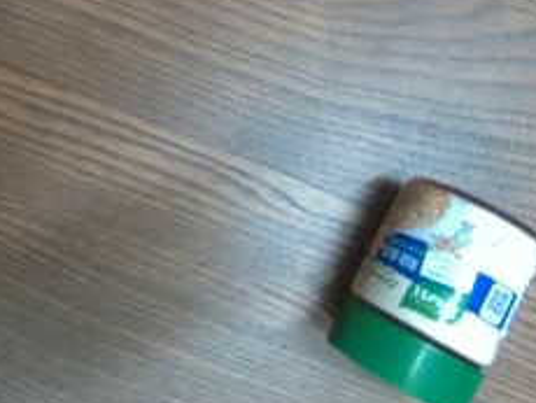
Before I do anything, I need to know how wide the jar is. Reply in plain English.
I'd say 6.2 centimeters.
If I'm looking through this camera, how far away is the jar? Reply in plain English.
It's 30.6 centimeters away.
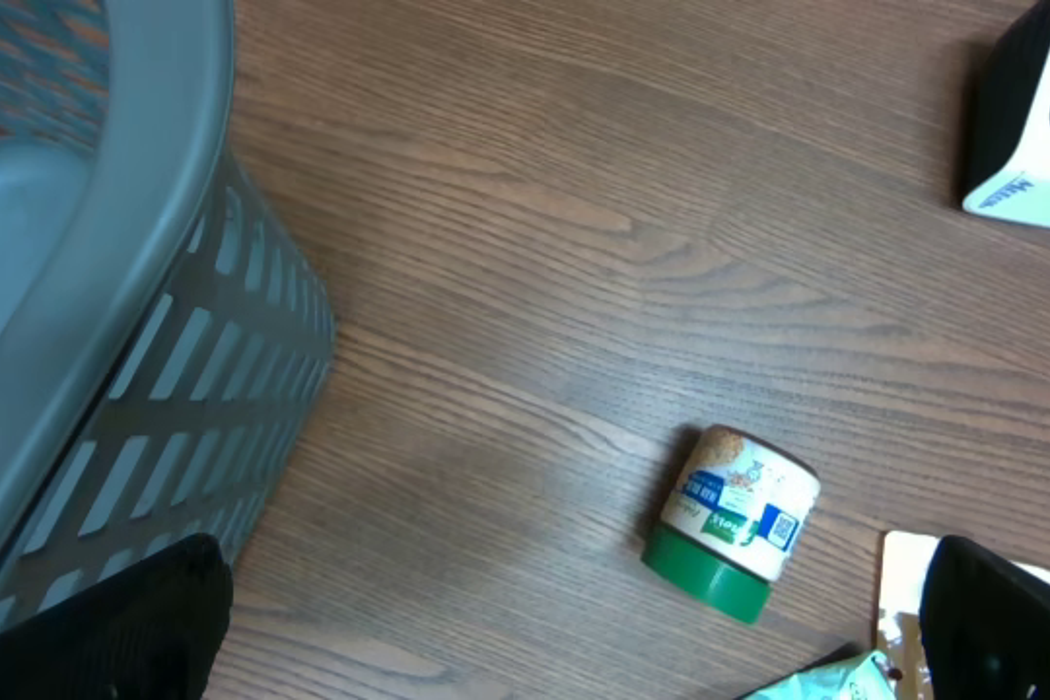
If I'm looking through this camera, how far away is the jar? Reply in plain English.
It's 30.6 centimeters away.
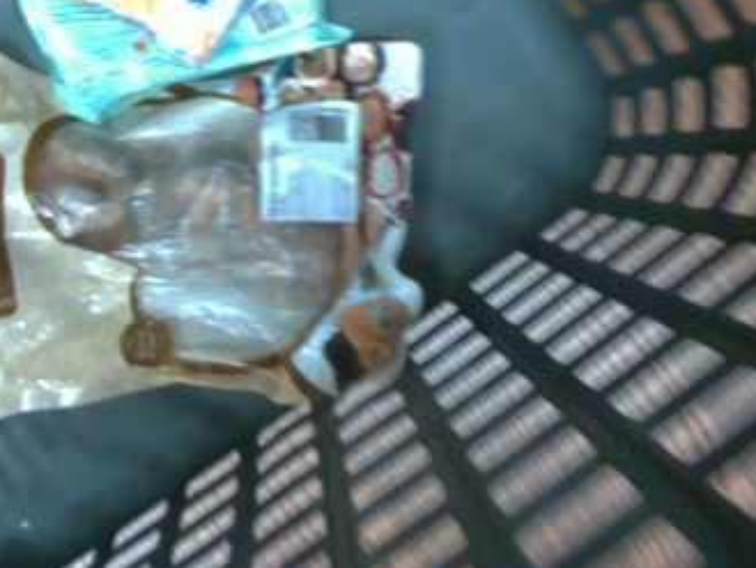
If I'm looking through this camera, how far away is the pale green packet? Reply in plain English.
It's 30.5 centimeters away.
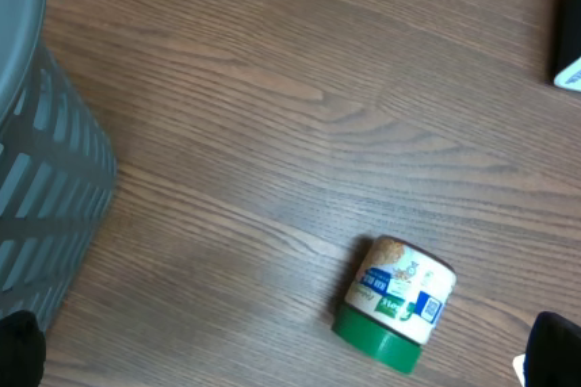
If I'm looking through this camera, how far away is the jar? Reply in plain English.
It's 30.6 centimeters away.
